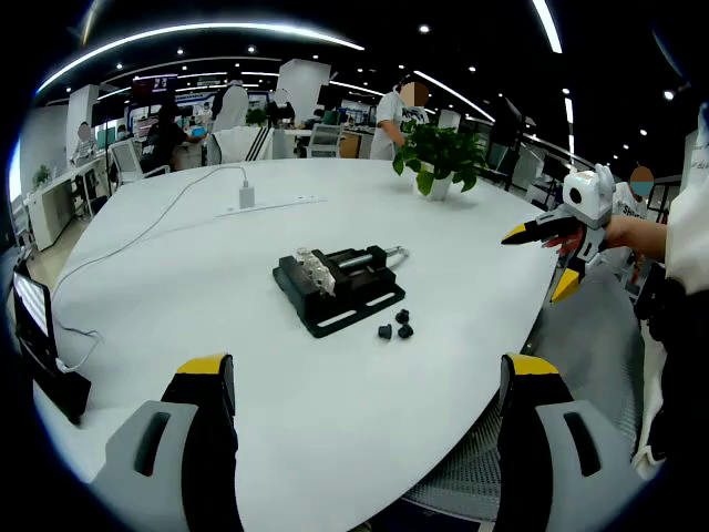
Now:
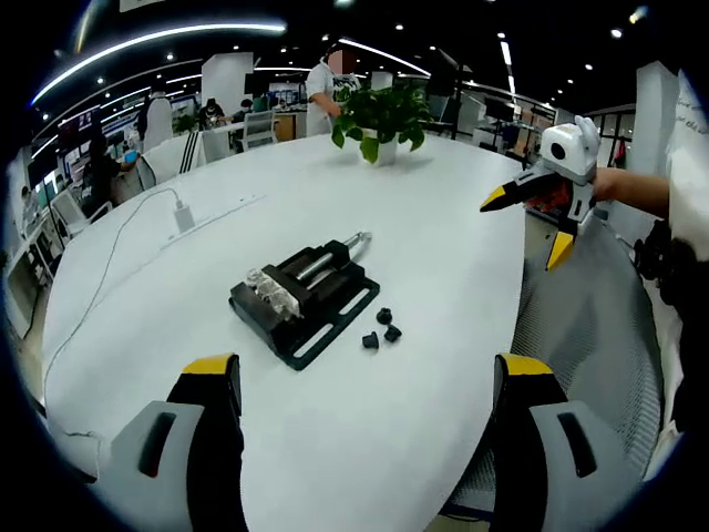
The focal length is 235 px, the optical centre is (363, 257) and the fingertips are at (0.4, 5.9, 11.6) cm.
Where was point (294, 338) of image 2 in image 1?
[320, 313]
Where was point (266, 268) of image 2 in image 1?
[314, 251]
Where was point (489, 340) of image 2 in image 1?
[487, 360]
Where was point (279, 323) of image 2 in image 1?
[316, 291]
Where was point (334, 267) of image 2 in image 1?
[370, 268]
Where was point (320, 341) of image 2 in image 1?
[342, 321]
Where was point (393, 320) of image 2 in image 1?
[409, 321]
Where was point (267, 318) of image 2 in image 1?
[306, 286]
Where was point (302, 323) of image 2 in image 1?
[332, 301]
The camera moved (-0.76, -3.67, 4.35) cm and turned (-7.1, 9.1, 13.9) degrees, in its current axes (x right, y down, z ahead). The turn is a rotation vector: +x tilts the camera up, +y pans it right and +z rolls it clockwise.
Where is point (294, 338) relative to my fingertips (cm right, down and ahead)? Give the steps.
Same point in image 1: (320, 313)
Lens distortion: too large to triangulate
Depth by eye: about 22.1 cm
Right of the camera: about -7.0 cm
Down from the camera: about 8.3 cm
From the fingertips = (right, down, depth) - fingertips = (-7.0, 8.3, 22.1) - (0.4, 5.9, 11.6) = (-7.4, 2.4, 10.5) cm
Between the fingers? no
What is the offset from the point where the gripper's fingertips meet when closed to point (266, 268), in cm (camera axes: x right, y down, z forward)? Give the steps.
Same point in image 1: (314, 251)
Lens distortion: small
Corrected for the turn = (314, 251) rotated by (7.1, -9.1, -13.9) degrees = (269, 238)
Disparity in y = 238 - 268 = -30 px
Pixels from centre = 238 - 257 = -19 px
Depth = (focal length * move down - pixels from centre * move ahead) / disparity = (235 * (-3.67) - (-19) * 4.35) / (-30) = (-862.45 - (-82.65)) / (-30) = -779.8 / (-30) = 26.0 cm
Right of the camera: about -11.4 cm
Down from the camera: about 1.4 cm
From the fingertips = (right, down, depth) - fingertips = (-11.4, 1.4, 26.0) - (0.4, 5.9, 11.6) = (-11.8, -4.5, 14.4) cm
Between the fingers? no
